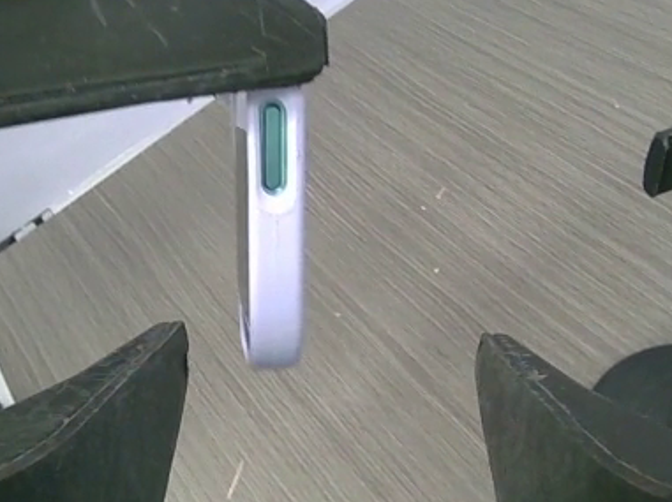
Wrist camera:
How far away from the viewer does the point at (367, 231) sit?
about 0.499 metres
How far away from the viewer does the point at (143, 51) sit?
about 0.120 metres
How far away from the viewer does the point at (327, 95) sit?
about 0.594 metres
How far away from the viewer does the point at (649, 487) sit?
about 0.068 metres
How far away from the viewer does the point at (665, 113) sit?
about 0.486 metres
How far away from the viewer does the point at (254, 474) sit?
about 0.415 metres
please estimate depth for the point at (459, 321)
about 0.437 metres
